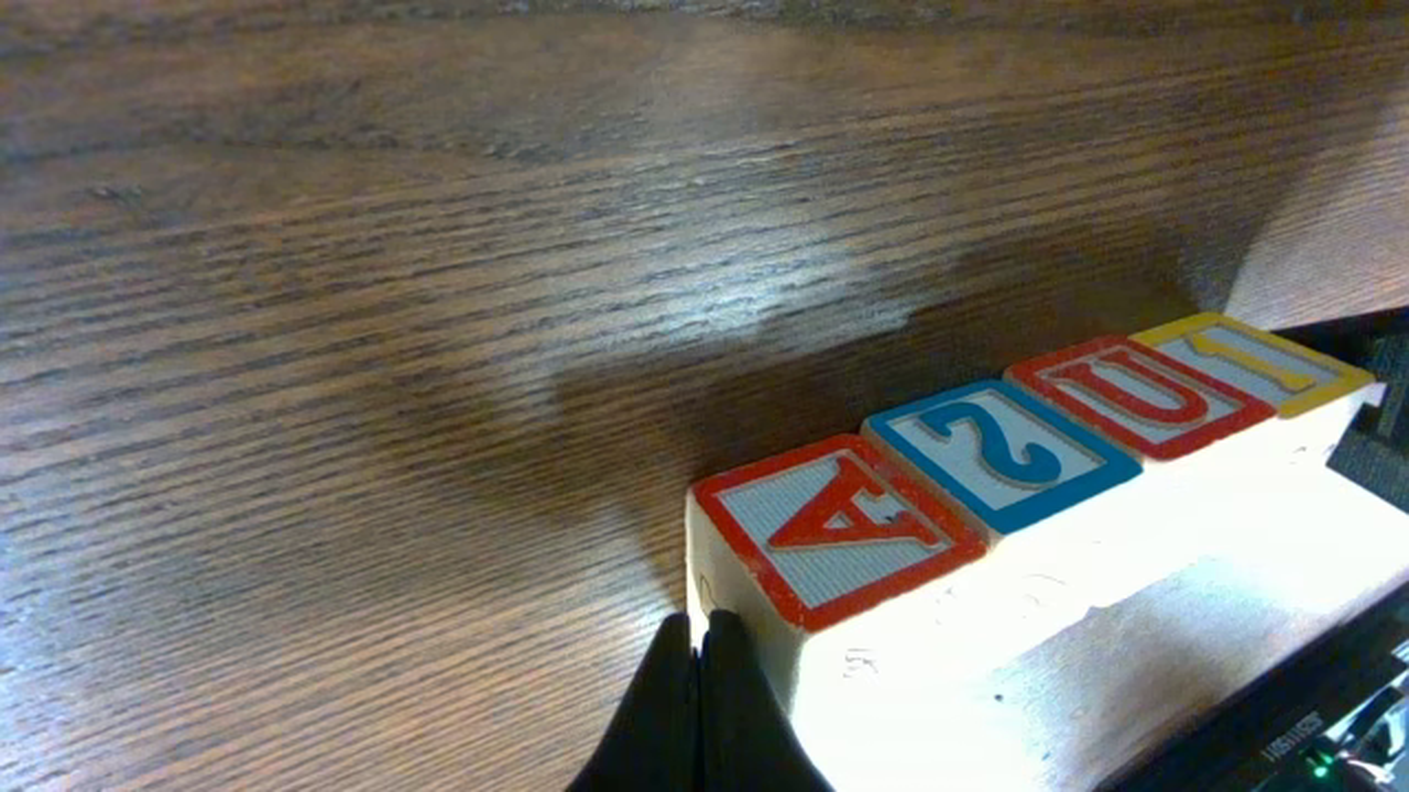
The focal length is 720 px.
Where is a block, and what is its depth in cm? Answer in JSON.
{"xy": [824, 546], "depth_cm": 8.9}
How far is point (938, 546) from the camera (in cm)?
8.9
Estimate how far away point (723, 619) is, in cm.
8.9
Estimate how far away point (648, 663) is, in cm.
7.9
